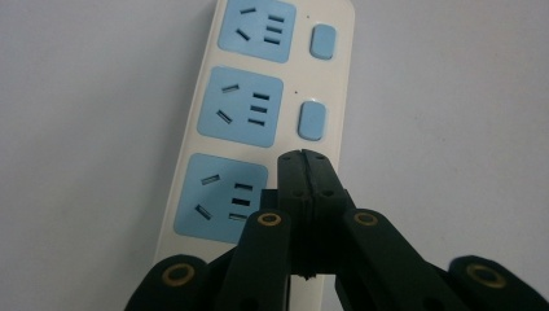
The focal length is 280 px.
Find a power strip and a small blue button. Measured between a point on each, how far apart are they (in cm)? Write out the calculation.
Power strip: at (267, 108), depth ≈ 12.9 cm
Small blue button: at (313, 109), depth ≈ 13.2 cm
Gap across the image ≈ 2.2 cm
Depth gap = 13.2 - 12.9 = 0.3 cm
Distance = √(gap across the image² + depth gap²) = √(2.2² + 0.3²) = 2.2 cm
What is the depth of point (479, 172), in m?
0.17
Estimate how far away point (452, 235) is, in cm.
16.3
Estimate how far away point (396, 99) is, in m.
0.17
